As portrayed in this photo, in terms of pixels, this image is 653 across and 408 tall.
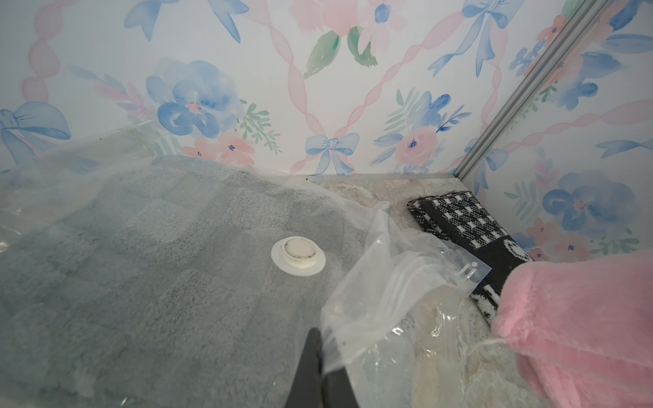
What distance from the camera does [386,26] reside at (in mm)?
427

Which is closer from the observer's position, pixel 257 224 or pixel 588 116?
pixel 257 224

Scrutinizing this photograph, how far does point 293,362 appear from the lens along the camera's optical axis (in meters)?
0.17

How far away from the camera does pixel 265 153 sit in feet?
1.75

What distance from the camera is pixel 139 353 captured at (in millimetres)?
159

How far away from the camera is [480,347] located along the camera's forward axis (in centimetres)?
39.9

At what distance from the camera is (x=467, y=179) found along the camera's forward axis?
31.38 inches

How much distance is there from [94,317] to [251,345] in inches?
4.52

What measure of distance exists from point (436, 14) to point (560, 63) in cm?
38.3

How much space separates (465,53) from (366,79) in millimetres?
238

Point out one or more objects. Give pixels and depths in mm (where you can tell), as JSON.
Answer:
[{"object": "clear vacuum bag", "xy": [374, 282]}, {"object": "grey blanket", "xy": [159, 264], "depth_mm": 201}]

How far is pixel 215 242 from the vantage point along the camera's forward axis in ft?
0.75

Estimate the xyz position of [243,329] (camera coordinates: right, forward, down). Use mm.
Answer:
(-63, 182, 91)

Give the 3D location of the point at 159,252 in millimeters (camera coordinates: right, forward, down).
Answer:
(-148, 208, 38)

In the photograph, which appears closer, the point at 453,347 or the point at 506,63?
the point at 453,347

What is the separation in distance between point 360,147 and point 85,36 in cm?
52.4

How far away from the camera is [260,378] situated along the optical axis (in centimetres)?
16.2

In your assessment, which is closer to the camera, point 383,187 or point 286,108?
point 286,108
